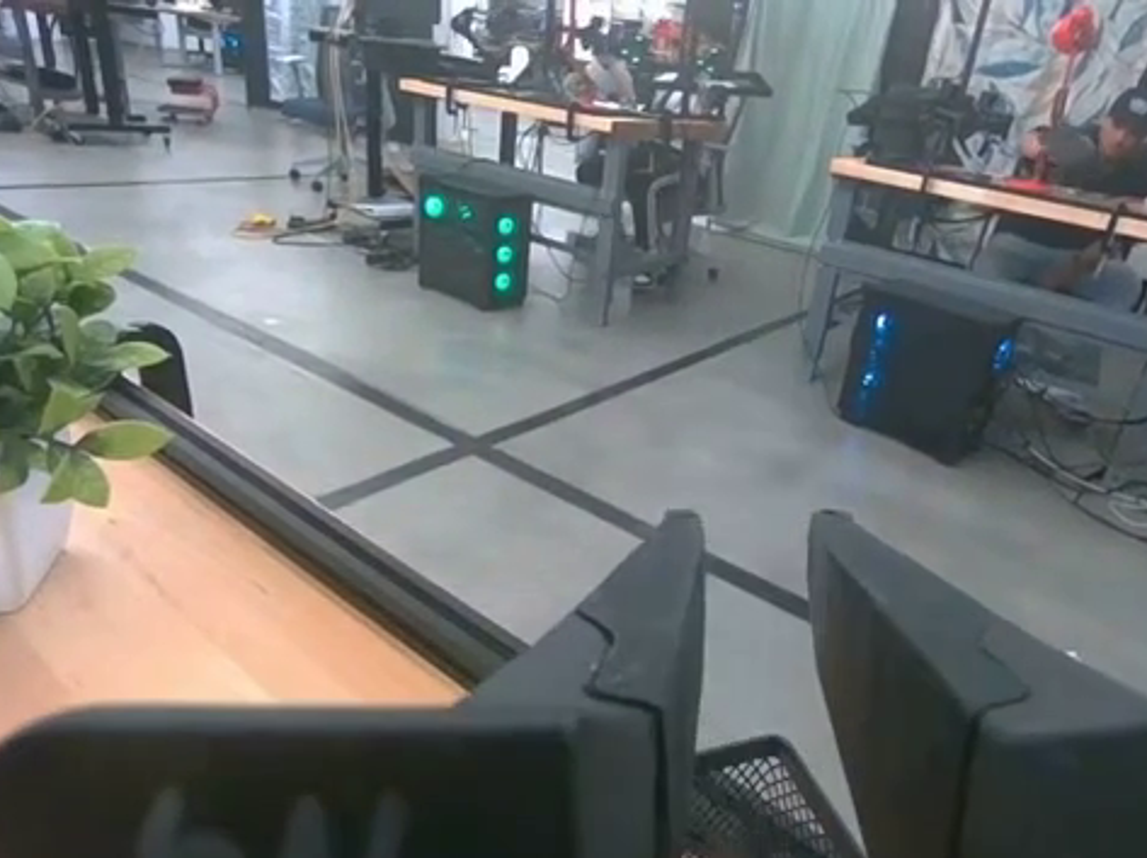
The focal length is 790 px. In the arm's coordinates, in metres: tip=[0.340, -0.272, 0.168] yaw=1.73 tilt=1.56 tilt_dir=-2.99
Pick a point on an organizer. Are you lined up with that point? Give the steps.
Organizer: at (750, 796)
Where the gripper would land if lowered vertically: below the image
Gap right in the image ≈ 0.018 m
Gap up in the image ≈ 0.037 m
Image right, in the arm's axes = (cos(yaw), sin(yaw)) = (cos(1.73), sin(1.73)) = (-0.159, 0.987)
Image up, in the arm's axes = (-sin(yaw), cos(yaw)) = (-0.987, -0.159)
Move = gap right × image right + gap up × image up = 0.018 × (-0.159, 0.987) + 0.037 × (-0.987, -0.159) = (-0.039, 0.012) m
Goal = tip + move = (0.340, -0.272) + (-0.039, 0.012) = (0.301, -0.260) m
Distance to move = √((-0.039)² + 0.012²) = 0.041 m
Lined up (within 0.02 m)? 0.041 ≥ 0.02, so no
